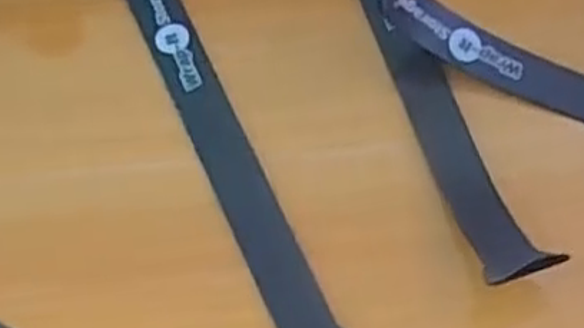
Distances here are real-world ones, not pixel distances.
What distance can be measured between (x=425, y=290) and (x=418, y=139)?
2.43 inches

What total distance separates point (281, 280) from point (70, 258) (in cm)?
8.1

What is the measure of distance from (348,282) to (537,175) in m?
0.080

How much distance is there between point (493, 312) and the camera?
31.4 cm

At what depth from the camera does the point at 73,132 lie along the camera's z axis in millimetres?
397

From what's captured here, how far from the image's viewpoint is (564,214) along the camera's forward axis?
326mm

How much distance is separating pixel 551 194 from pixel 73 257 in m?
0.178

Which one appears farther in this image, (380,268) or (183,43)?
(183,43)

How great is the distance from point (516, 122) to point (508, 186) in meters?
0.029

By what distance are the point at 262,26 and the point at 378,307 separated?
5.20 inches

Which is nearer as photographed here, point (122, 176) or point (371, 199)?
point (371, 199)

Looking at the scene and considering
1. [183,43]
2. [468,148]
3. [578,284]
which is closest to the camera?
[578,284]

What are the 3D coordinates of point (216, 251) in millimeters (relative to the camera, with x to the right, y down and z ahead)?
(-27, 32, 343)

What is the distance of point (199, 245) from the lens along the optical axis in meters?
0.346

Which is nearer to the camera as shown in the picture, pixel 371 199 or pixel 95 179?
pixel 371 199

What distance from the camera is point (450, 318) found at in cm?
31.5

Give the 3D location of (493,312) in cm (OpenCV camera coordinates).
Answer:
(6.9, 5.1, 31.4)

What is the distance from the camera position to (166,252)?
348 mm

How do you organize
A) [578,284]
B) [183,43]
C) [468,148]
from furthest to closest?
[183,43] > [468,148] > [578,284]

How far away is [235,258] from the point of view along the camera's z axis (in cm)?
33.9

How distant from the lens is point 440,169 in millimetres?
344

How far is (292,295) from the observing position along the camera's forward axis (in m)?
0.329

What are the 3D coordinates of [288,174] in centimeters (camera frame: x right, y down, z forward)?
(-0.1, 0.4, 35.3)
